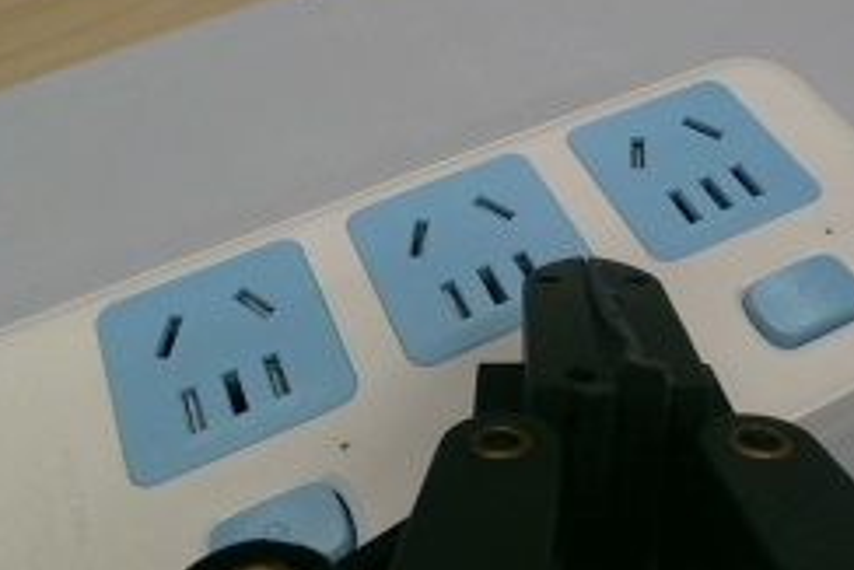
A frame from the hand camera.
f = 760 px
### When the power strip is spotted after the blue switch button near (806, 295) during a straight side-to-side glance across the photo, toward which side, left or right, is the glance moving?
left

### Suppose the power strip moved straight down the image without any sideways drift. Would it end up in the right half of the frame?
no

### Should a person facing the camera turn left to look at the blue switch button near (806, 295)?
yes

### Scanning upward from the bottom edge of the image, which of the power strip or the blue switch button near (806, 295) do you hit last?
the blue switch button

